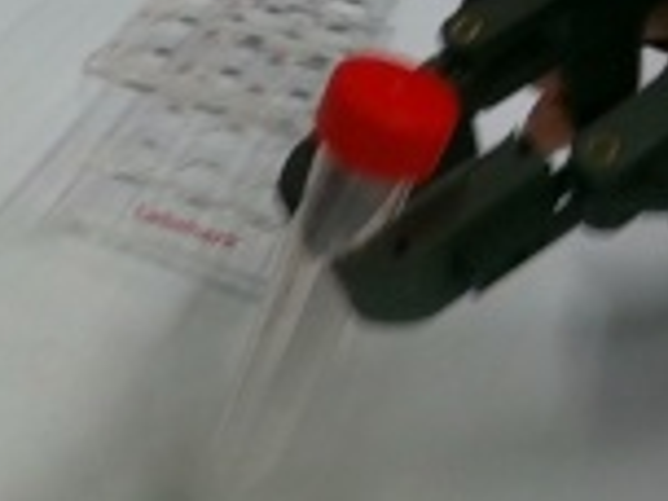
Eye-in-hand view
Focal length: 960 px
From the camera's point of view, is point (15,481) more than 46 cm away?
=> no
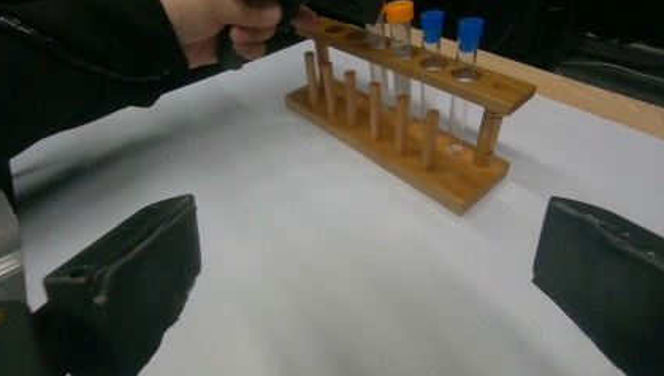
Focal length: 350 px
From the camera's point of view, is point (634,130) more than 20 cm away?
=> yes
